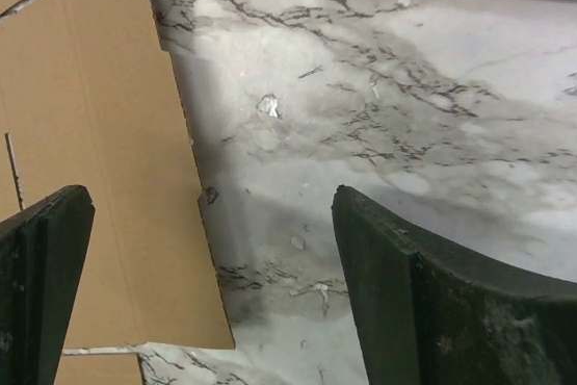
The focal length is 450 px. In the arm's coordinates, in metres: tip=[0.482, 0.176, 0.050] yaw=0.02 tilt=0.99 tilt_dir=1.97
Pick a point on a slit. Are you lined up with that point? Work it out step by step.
Slit: at (14, 167)
Spot straight below the gripper: (256, 186)
Offset right in the picture ≈ -0.149 m
Offset up in the picture ≈ 0.005 m
Picture right, in the arm's axes = (cos(yaw), sin(yaw)) = (cos(0.02), sin(0.02)) = (1.000, 0.020)
Picture up, in the arm's axes = (-sin(yaw), cos(yaw)) = (-0.020, 1.000)
Move = offset right · picture right + offset up · picture up = -0.149 · (1.000, 0.020) + 0.005 · (-0.020, 1.000) = (-0.149, 0.002) m
Goal = tip + move = (0.482, 0.176) + (-0.149, 0.002) = (0.333, 0.178) m
Distance to move = √((-0.149)² + 0.002²) = 0.149 m
Lined up (within 0.02 m)? 0.149 ≥ 0.02, so no
